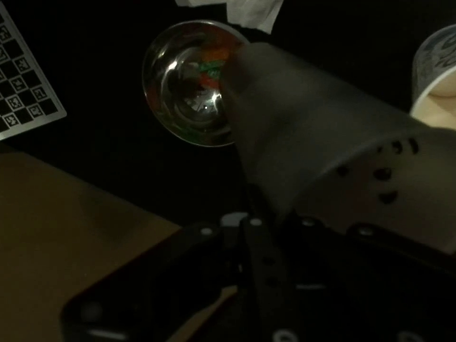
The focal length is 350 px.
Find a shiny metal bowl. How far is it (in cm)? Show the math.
Pixel: (188, 52)
Edges: (182, 139), (200, 20)
Size in the image = √((200 − 182)² + (139 − 20)²) = 120 px
Actual size ≈ 11.6 cm
Depth = focal length × actual size / size in the image = 350 × 11.6 / 120 = 33.8 cm
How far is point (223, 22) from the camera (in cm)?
34.3
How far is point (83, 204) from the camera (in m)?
0.524
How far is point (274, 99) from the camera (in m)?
0.171
